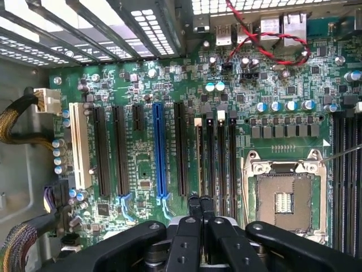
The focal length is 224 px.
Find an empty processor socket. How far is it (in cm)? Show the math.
Position in the image: (283, 193)
Opposite edges: (245, 194), (326, 192)
Size in pixels = sqrt((326 - 245)^2 + (194 - 192)^2) = 81 px
Physical size ≈ 7.4 cm
Depth = focal length * physical size / size in pixels = 224 * 7.4 / 81 = 20.5 cm
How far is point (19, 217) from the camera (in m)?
0.20
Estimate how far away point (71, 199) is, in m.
0.23
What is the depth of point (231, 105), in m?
0.21
